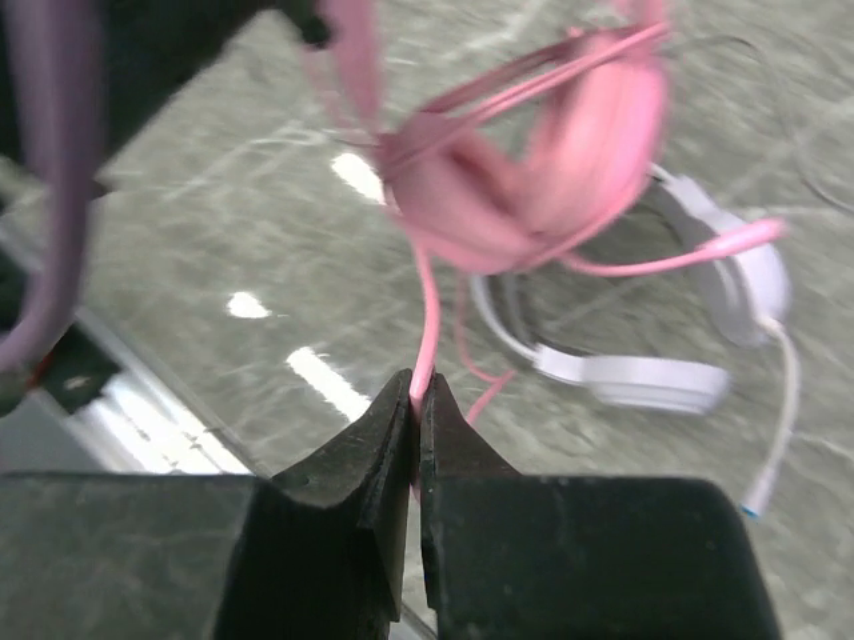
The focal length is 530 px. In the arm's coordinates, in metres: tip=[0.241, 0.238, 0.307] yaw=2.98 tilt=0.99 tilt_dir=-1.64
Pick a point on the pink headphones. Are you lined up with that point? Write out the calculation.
Pink headphones: pixel (473, 207)
Spot straight below the gripper: (484, 377)
Gap right in the picture ≈ 0.004 m
Gap up in the picture ≈ 0.094 m
Picture right, in the arm's axes = (cos(yaw), sin(yaw)) = (cos(2.98), sin(2.98)) = (-0.987, 0.161)
Picture up, in the arm's axes = (-sin(yaw), cos(yaw)) = (-0.161, -0.987)
Move = gap right × picture right + gap up × picture up = 0.004 × (-0.987, 0.161) + 0.094 × (-0.161, -0.987) = (-0.019, -0.092) m
New position = tip + move = (0.241, 0.238) + (-0.019, -0.092) = (0.222, 0.146) m
Distance to move = √((-0.019)² + (-0.092)²) = 0.094 m
Lined up (within 0.02 m)? 0.094 ≥ 0.02, so no
